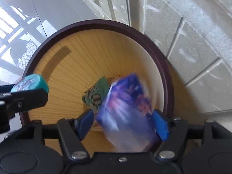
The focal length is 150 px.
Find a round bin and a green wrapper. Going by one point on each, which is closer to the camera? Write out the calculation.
Round bin: at (100, 24), depth ≈ 22.7 cm
Green wrapper: at (95, 93), depth ≈ 39.5 cm
Compare the depths: 22.7 < 39.5
Closer to the camera: round bin
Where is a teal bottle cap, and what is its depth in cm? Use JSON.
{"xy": [29, 83], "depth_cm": 13.7}
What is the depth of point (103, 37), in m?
0.26
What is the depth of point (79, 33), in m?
0.24
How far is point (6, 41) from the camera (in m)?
0.58
